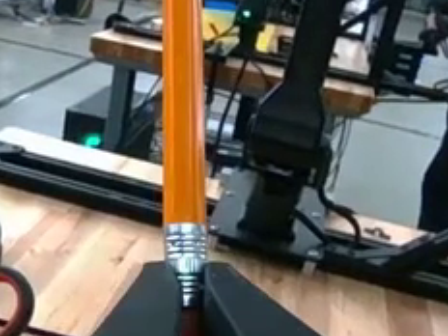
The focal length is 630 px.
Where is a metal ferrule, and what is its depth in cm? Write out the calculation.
Pixel: (184, 234)
Edge pixels: (185, 223), (185, 306)
Apparent size = 306 − 223 = 83 px
True size ≈ 1.4 cm
Distance from the camera = focal length × true size / apparent size = 630 × 1.4 / 83 = 10.6 cm
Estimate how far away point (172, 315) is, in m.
0.08
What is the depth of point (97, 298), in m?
0.57
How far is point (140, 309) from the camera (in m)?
0.08
